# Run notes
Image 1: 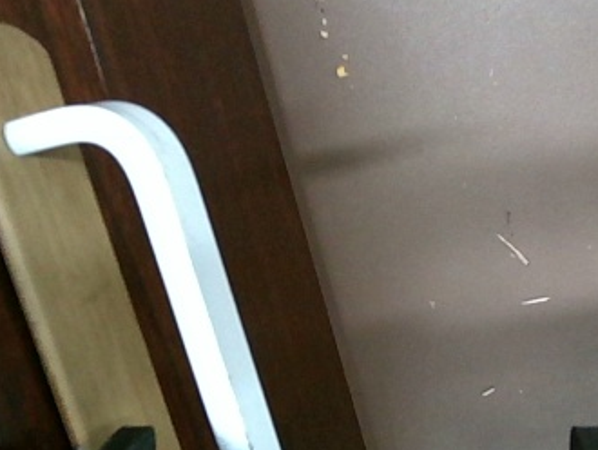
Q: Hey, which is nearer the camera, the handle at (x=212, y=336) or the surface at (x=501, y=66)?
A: the handle at (x=212, y=336)
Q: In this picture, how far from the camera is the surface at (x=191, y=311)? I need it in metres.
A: 0.151 m
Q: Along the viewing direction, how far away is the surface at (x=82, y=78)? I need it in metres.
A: 0.183 m
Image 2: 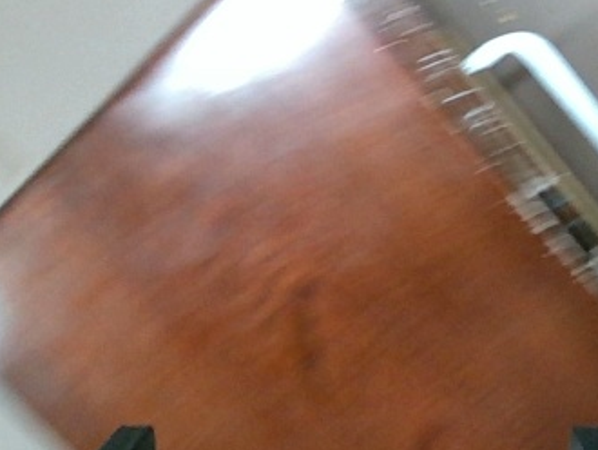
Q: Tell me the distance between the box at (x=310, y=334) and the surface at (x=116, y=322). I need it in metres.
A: 0.091 m
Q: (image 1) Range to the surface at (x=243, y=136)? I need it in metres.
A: 0.265 m
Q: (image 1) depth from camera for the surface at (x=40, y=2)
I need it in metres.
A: 0.174 m
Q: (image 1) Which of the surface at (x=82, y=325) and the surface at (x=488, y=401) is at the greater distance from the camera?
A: the surface at (x=488, y=401)
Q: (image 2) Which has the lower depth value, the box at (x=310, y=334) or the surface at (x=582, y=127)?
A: the box at (x=310, y=334)
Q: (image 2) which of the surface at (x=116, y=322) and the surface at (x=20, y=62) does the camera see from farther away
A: the surface at (x=20, y=62)
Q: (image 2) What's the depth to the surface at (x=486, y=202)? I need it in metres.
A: 0.281 m
